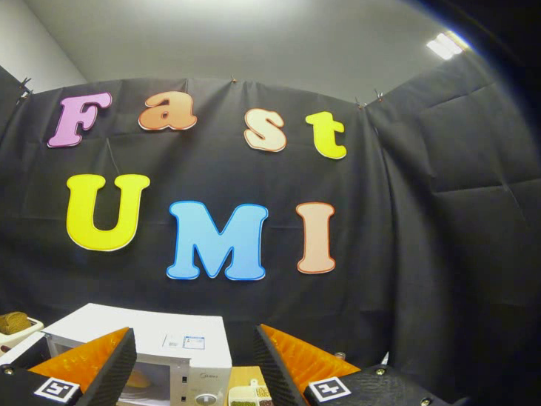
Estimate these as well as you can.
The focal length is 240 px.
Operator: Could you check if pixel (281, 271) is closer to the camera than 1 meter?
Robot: yes
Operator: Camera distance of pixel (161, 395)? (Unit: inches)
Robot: roughly 13.1 inches
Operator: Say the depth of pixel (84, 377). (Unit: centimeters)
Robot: roughly 4.9 centimeters
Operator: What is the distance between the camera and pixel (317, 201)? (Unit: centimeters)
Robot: roughly 97.2 centimeters
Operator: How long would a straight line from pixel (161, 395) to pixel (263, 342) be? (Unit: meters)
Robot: roughly 0.506 meters
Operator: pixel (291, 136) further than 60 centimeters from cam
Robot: yes
